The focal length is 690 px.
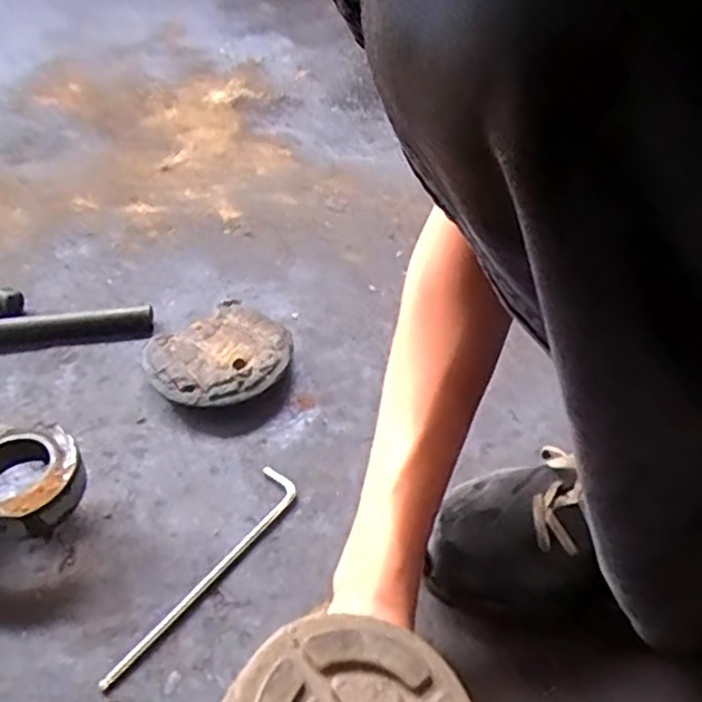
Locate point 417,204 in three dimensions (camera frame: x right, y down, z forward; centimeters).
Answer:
(7.8, -17.2, 80.8)

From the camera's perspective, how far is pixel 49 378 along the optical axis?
0.625 m

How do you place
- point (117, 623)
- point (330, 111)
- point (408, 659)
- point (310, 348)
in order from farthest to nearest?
point (330, 111)
point (310, 348)
point (117, 623)
point (408, 659)

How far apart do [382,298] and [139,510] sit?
0.311m

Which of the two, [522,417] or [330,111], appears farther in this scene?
[330,111]

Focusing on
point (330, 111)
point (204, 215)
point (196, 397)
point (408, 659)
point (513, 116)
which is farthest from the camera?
point (330, 111)

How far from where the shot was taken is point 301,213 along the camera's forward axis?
2.783 ft

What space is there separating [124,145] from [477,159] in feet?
3.167

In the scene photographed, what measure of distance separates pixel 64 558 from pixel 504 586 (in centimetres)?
30.3

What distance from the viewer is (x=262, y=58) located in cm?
123.7

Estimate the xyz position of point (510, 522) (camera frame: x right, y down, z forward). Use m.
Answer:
(0.103, 0.110, 0.452)

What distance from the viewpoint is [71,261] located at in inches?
30.37

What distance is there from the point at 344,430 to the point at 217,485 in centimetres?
11.1

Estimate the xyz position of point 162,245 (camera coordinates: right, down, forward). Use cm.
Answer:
(-22.1, -12.3, 79.9)

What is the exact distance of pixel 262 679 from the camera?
0.292 meters

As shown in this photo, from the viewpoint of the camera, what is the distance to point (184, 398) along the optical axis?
1.881 ft

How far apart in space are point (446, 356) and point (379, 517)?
0.346ft

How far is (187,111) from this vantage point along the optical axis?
105.6 cm

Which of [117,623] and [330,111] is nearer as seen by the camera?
[117,623]

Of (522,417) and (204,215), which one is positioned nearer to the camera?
(522,417)

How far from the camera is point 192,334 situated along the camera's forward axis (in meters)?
0.623

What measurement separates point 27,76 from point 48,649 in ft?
3.786

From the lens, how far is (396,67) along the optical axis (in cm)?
16.5
